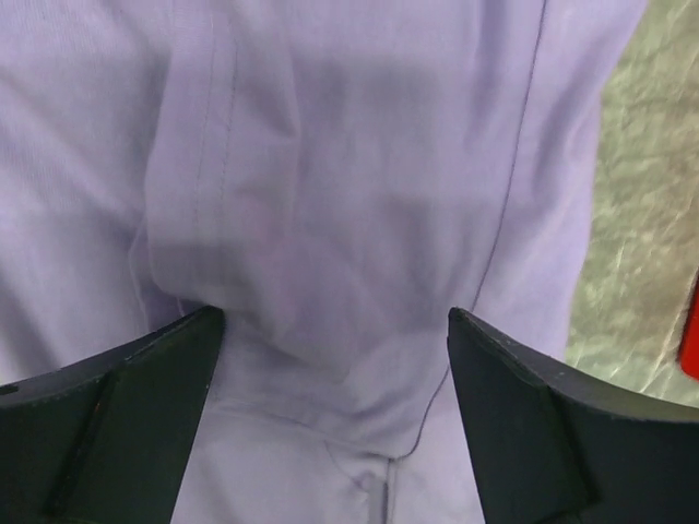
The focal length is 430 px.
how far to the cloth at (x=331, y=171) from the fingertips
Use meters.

0.051 m.

